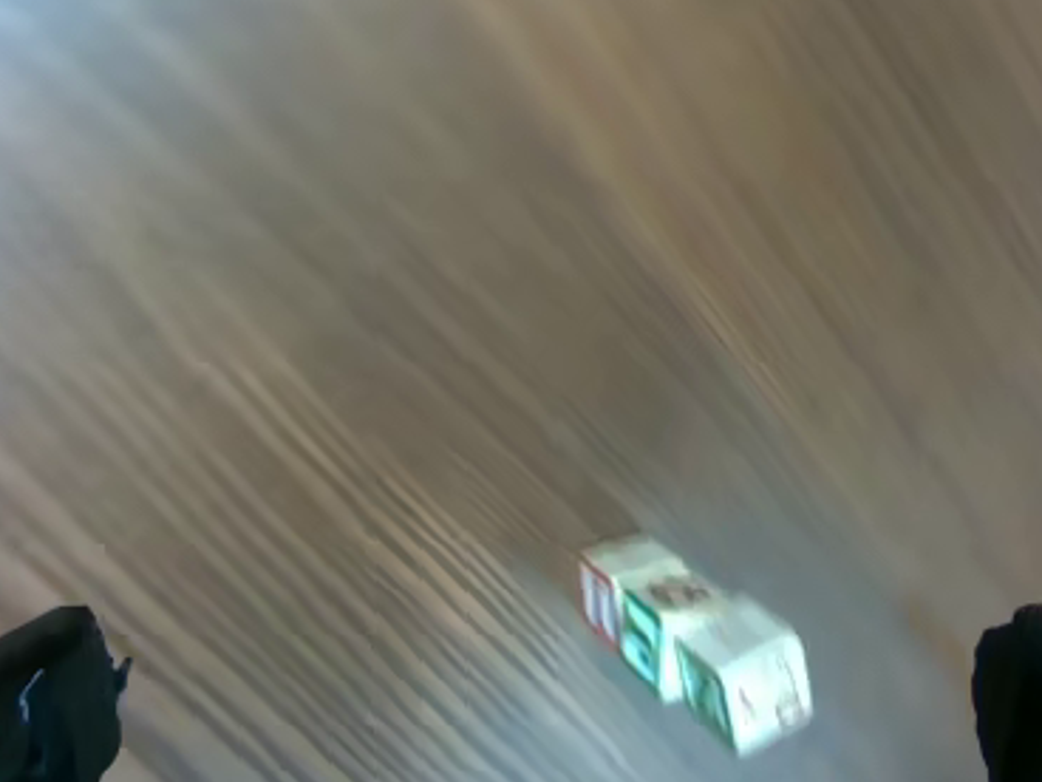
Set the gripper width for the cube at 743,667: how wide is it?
About 4.2cm
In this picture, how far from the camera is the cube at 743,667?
About 28.0cm
